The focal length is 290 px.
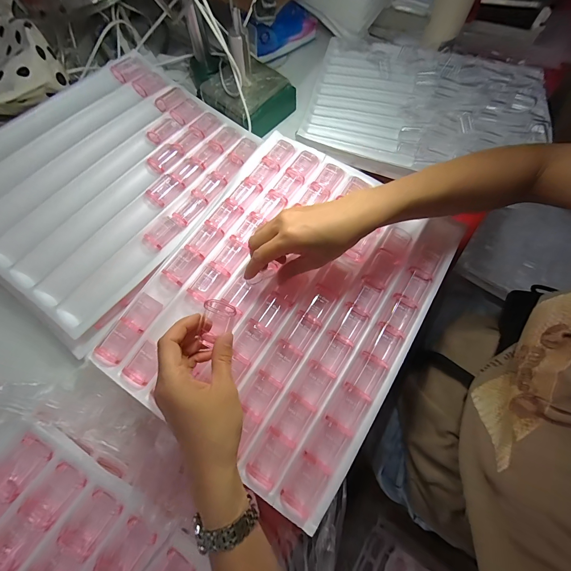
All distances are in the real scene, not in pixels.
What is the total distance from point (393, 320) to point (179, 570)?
31.3 cm

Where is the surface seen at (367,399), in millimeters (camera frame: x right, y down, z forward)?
(87, 122, 311)

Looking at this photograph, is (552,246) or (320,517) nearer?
(320,517)

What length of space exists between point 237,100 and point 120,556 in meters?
0.598

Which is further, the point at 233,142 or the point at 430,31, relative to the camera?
the point at 430,31

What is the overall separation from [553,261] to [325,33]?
2.437 ft

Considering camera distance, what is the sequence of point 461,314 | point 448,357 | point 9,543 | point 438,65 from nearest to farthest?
point 9,543
point 448,357
point 461,314
point 438,65

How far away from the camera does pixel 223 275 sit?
14.13 inches

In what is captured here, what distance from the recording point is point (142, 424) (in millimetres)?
324

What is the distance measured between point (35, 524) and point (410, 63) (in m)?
0.801

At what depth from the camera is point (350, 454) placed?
11.72 inches

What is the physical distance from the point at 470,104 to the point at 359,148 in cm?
20.3

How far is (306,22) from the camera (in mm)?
581

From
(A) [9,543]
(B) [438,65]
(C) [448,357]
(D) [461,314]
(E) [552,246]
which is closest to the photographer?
(A) [9,543]

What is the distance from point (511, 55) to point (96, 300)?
2.899ft

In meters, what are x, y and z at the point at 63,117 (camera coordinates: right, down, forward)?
(-0.365, -0.277, 0.481)

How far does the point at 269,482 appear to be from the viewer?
0.941 ft

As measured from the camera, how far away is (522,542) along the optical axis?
0.195 meters

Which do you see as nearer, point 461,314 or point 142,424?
point 142,424

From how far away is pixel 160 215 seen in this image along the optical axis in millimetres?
426

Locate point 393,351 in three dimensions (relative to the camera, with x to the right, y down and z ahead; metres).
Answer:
(0.122, 0.074, 0.330)

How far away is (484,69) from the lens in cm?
51.3

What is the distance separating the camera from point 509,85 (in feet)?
1.609
